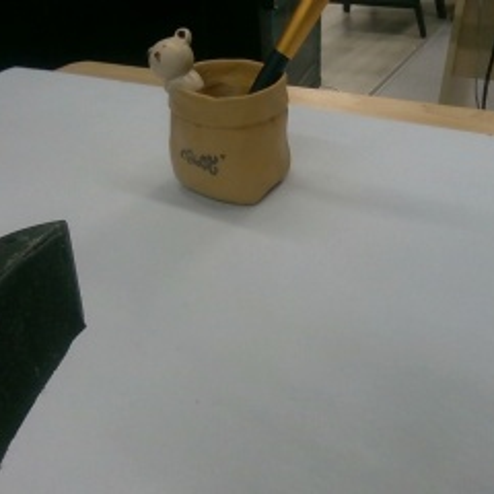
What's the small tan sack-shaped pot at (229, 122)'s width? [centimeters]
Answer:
7.5 centimeters
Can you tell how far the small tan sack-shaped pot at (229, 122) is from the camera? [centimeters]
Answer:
26.9 centimeters
